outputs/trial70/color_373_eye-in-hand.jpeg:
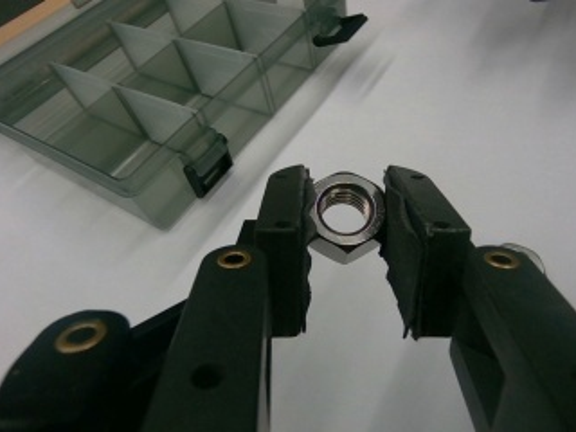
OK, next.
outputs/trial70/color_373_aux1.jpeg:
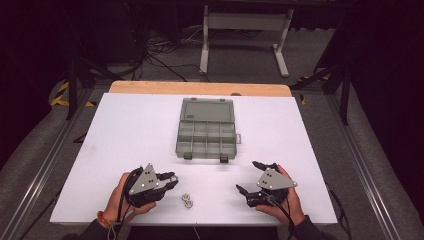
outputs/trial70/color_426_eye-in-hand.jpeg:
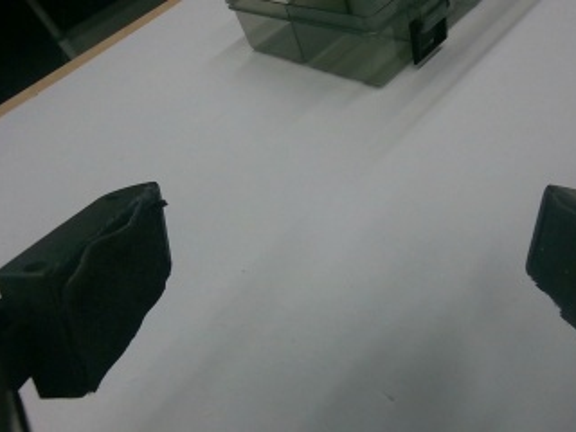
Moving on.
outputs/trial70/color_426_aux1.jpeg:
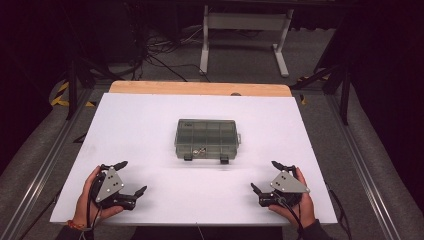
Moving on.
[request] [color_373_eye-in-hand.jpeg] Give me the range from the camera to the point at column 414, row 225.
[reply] approx. 8.5 cm
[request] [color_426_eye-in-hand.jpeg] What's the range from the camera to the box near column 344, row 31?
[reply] approx. 19.7 cm
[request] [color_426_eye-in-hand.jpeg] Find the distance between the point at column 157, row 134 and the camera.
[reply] approx. 26.1 cm
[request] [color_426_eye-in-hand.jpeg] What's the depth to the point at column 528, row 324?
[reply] approx. 11.4 cm
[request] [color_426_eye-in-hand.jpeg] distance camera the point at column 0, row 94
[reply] approx. 147.7 cm
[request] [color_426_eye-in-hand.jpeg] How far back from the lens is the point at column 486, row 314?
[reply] approx. 12.0 cm
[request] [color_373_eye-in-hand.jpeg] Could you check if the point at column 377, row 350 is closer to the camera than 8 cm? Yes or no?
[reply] no
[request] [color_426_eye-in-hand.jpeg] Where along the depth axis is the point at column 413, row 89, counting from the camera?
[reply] approx. 20.5 cm
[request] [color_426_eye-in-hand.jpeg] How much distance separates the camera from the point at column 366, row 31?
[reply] approx. 18.8 cm
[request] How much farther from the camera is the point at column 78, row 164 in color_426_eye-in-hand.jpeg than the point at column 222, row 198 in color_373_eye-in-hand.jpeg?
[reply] 5.5 cm
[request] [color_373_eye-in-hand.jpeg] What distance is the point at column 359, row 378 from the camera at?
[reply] approx. 14.3 cm
